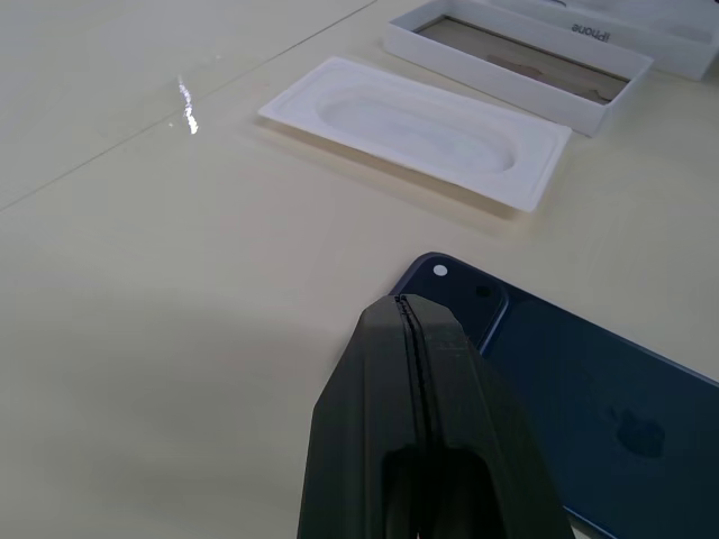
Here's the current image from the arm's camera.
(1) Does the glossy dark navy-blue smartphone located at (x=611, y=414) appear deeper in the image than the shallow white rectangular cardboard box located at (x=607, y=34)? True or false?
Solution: false
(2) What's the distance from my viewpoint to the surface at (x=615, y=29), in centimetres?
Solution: 36.0 centimetres from the camera.
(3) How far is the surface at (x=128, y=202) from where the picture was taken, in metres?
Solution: Around 0.222 metres.
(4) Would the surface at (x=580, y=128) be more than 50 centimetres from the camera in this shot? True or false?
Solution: false
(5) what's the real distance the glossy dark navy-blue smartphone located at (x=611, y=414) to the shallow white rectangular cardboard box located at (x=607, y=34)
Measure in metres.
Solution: Looks like 0.342 metres.
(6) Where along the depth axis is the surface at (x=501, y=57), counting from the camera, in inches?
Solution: It's about 13.3 inches away.
